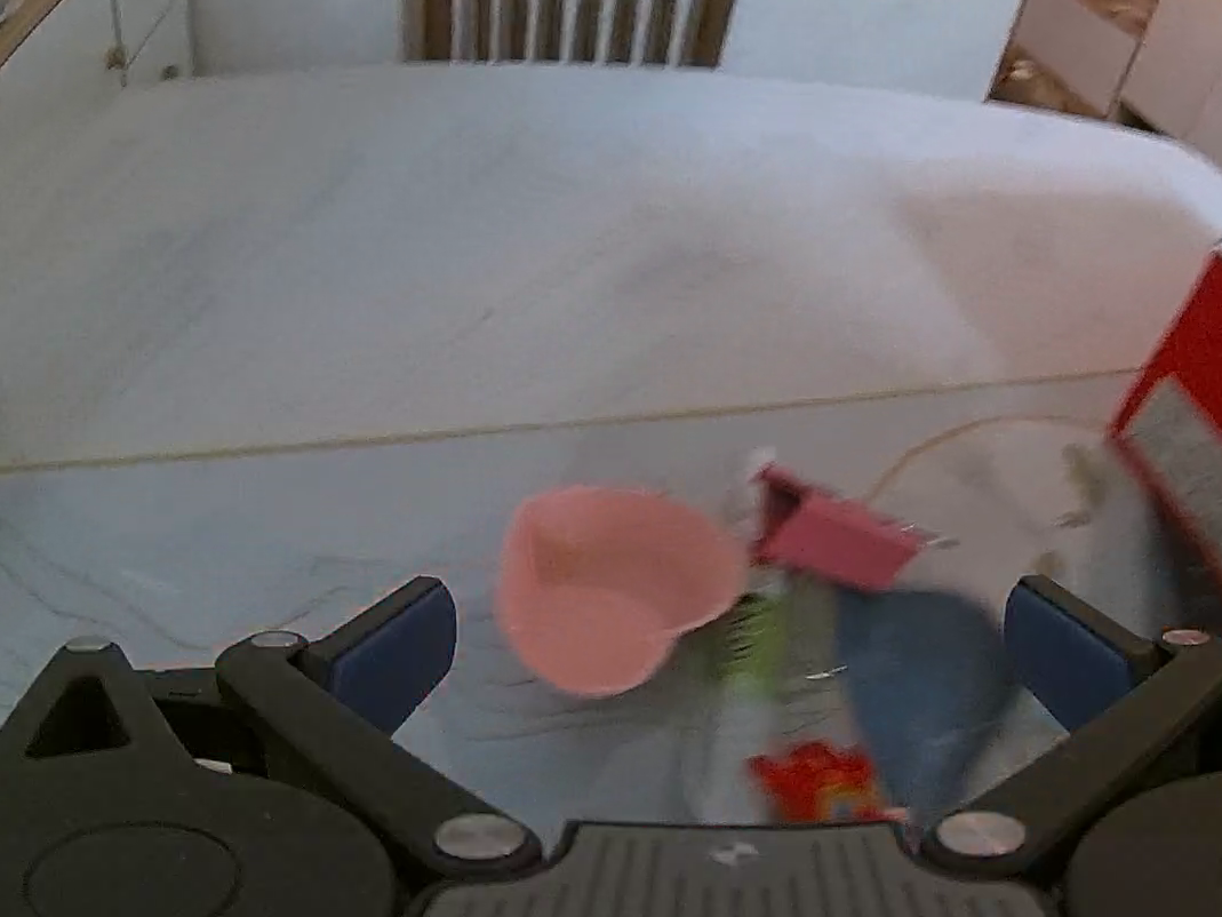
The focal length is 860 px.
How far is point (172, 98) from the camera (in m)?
0.416
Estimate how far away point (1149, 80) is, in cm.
237.2
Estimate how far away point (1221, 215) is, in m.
0.591
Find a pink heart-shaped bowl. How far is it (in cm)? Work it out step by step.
Location: (605, 585)
Opposite edges: (498, 575), (724, 612)
Span in pixels = √((724 − 498)² + (612 − 575)²) = 229 px
Physical span ≈ 6.6 cm
Depth = focal length × physical span ÷ span in pixels = 860 × 6.6 ÷ 229 = 24.8 cm
